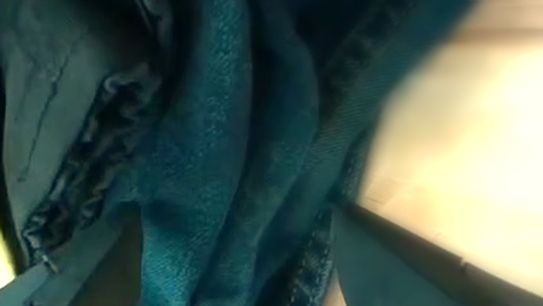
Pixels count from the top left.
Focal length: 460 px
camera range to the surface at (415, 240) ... 0.087 m
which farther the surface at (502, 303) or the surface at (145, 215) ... The surface at (145, 215)
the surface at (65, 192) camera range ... 0.091 m
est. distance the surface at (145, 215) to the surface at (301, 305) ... 0.066 m
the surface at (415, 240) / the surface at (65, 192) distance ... 0.069 m
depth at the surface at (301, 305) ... 0.150 m
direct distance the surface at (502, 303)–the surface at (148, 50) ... 0.070 m
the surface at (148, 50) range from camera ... 0.085 m
